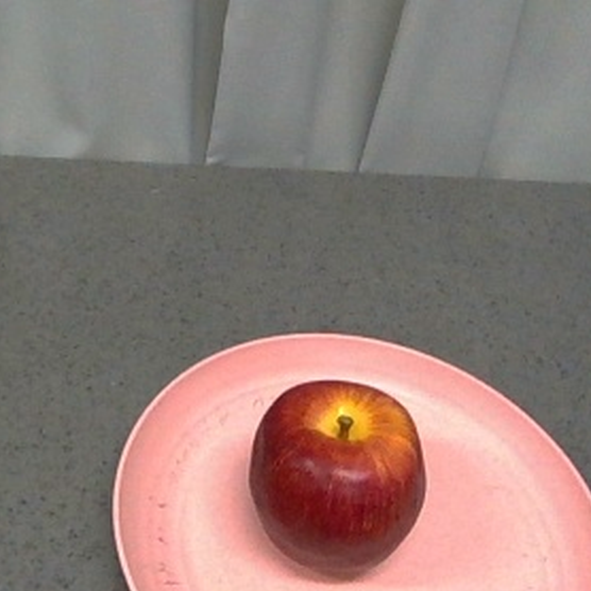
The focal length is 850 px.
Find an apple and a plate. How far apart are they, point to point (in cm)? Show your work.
Apple: at (336, 473), depth ≈ 34.8 cm
Plate: at (498, 587), depth ≈ 38.2 cm
Gap in the image plane ≈ 10.2 cm
Depth gap = 38.2 - 34.8 = 3.4 cm
Straight-line distance = √(gap in the image plane² + depth gap²) = √(10.2² + 3.4²) = 10.8 cm
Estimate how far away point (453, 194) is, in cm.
68.4
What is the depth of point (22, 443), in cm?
44.6
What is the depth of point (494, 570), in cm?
38.9
